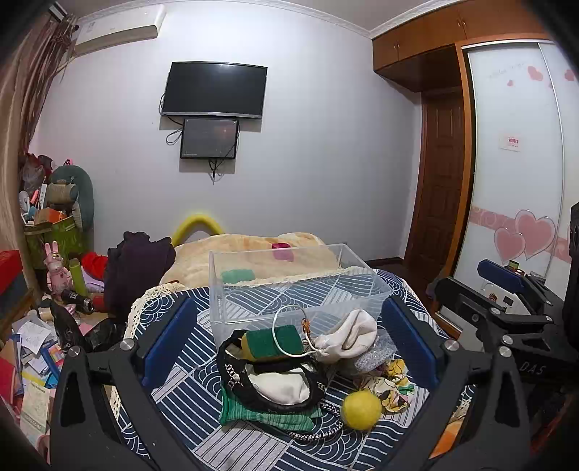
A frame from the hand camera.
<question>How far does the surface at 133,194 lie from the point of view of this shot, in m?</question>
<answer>About 1.322 m from the camera.</answer>
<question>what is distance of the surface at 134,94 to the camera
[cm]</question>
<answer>Looks like 108.4 cm.</answer>
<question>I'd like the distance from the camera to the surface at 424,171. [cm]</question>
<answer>That's 202.1 cm.</answer>
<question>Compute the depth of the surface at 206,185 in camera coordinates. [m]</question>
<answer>It's about 1.513 m away.</answer>
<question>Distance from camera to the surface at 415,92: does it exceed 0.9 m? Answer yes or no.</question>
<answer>Yes</answer>
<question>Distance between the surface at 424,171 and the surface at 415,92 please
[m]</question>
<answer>0.993 m</answer>
